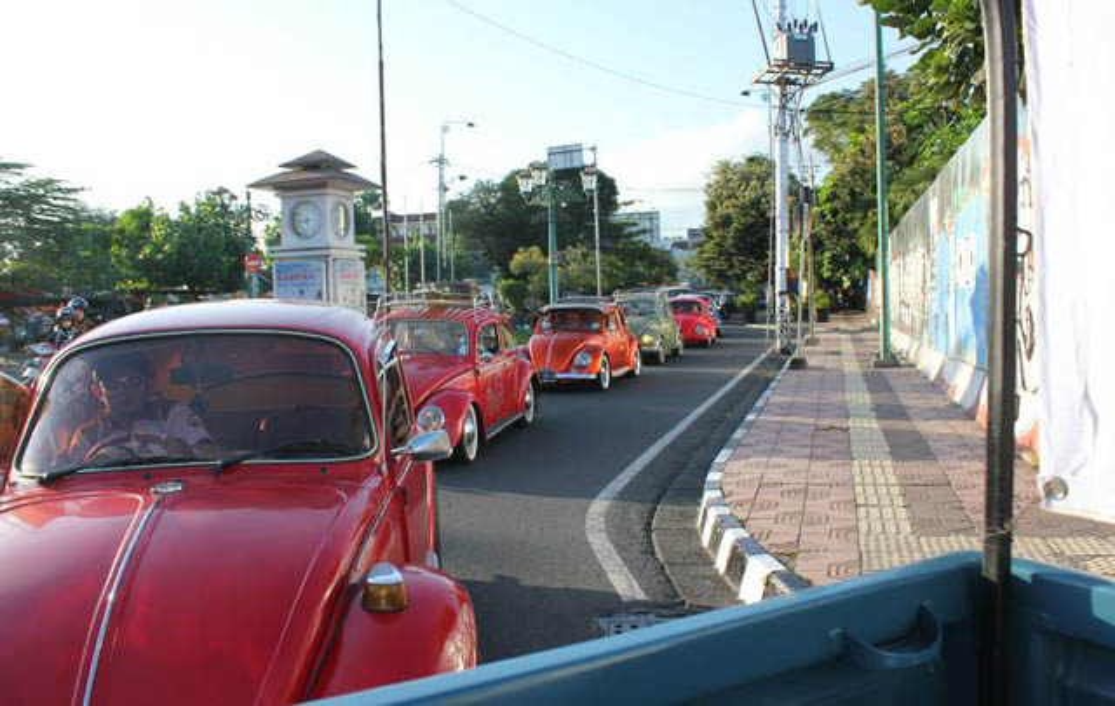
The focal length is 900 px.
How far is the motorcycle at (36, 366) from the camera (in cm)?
658.2
